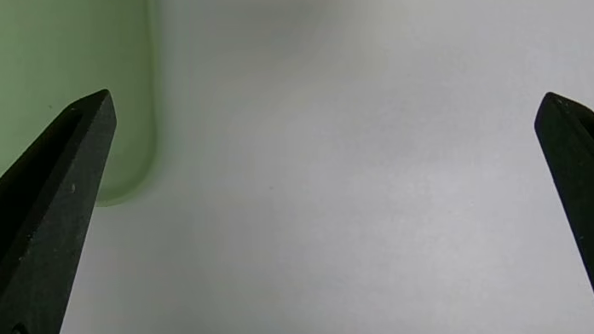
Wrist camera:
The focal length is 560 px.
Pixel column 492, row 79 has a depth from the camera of 27.2 cm.
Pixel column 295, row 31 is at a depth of 26.9 cm.
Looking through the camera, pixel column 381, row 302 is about 29.0 cm away.
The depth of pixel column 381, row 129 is 27.6 cm.
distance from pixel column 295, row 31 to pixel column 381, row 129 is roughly 6.4 cm
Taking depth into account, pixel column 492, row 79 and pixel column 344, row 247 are 11.0 cm apart.
